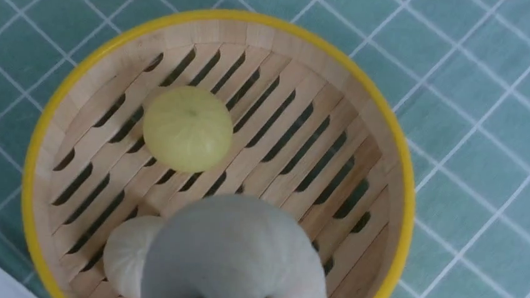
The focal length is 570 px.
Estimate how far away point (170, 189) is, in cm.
36.4
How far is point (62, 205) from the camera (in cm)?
35.5
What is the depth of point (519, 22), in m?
0.419
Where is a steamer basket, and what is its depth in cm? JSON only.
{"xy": [317, 158], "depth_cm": 36.9}
